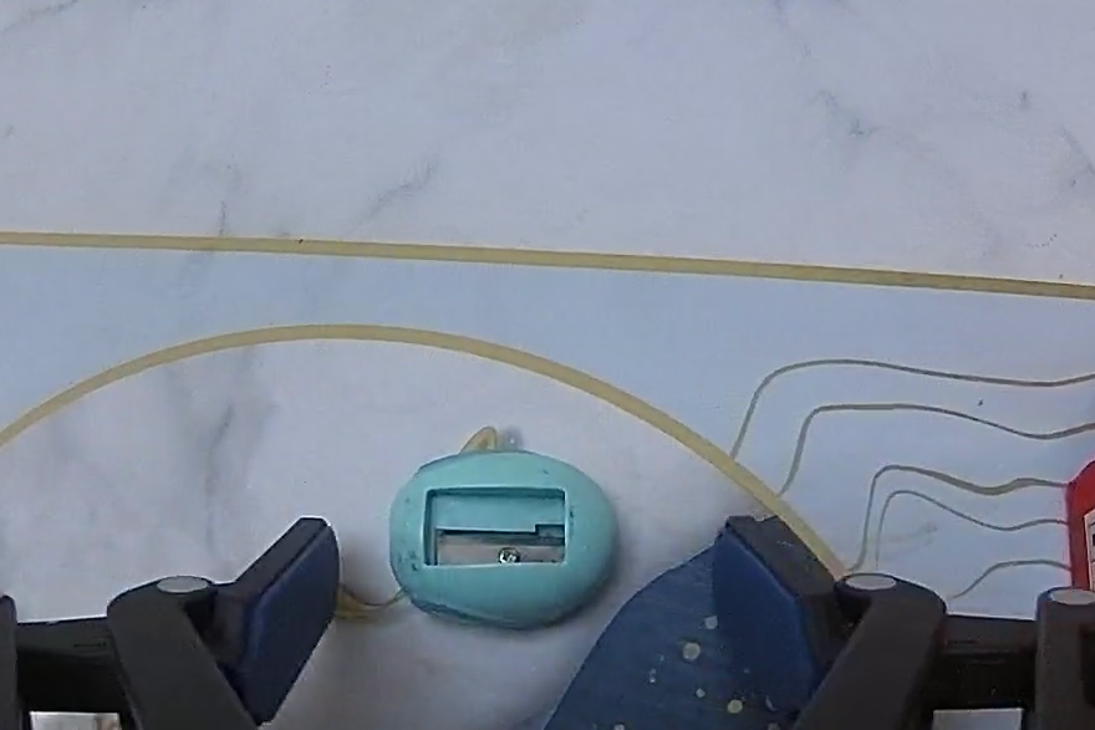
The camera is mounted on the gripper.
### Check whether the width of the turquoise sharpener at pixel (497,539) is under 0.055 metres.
yes

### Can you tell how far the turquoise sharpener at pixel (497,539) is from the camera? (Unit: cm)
approx. 15.1 centimetres

